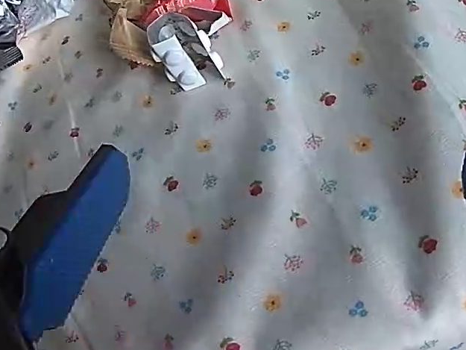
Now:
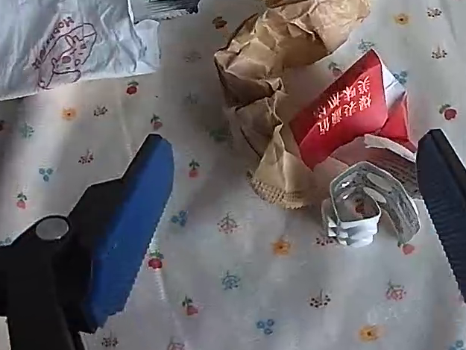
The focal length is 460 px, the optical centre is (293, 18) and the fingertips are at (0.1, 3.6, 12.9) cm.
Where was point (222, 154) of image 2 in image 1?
[116, 58]
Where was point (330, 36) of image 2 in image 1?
out of view
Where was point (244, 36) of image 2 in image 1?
out of view
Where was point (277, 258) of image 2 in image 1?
[146, 109]
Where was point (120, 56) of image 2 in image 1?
[48, 11]
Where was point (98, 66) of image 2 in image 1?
[38, 25]
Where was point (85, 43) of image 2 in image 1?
[30, 16]
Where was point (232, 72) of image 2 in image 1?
[113, 1]
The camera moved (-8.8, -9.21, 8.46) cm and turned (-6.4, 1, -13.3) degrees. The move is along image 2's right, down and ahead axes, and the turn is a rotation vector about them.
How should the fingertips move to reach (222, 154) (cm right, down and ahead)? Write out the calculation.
Match in image 1: (116, 58)
Lens distortion: significant, but it mostly cancels in the depth
Corrected for the turn = (116, 58) rotated by (6.4, -1, 13.3) degrees = (108, -36)
Shift in y = -36 - 154 = -190 px
Pixels from centre = -36 - 18 = -54 px
Depth = (focal length · move down - pixels from centre · move ahead) / shift = (460 · (-9.21) - (-54) · 8.46) / (-190) = (-4236.6 - (-456.84)) / (-190) = -3779.76 / (-190) = 19.9 cm
Right of the camera ≈ -3.2 cm
Down from the camera ≈ 6.1 cm
From the fingertips = (right, down, depth) - fingertips = (-3.2, 6.1, 19.9) - (0.1, 3.6, 12.9) = (-3.3, 2.5, 7.0) cm
Between the fingers? no
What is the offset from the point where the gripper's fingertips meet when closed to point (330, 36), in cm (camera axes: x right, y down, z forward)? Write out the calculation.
Match in image 1: out of view, so can't triangulate
Depth ≈ 19.3 cm
Right of the camera = (x - centre x) · depth / focal length = (330 - 293) · 19.3 / 460 = 1.6 cm
Down from the camera = (y - centre y) · depth / focal length = (36 - 18) · 19.3 / 460 = 0.8 cm
From the fingertips = (right, down, depth) - fingertips = (1.6, 0.8, 19.3) - (0.1, 3.6, 12.9) = (1.5, -2.8, 6.4) cm
Between the fingers? no
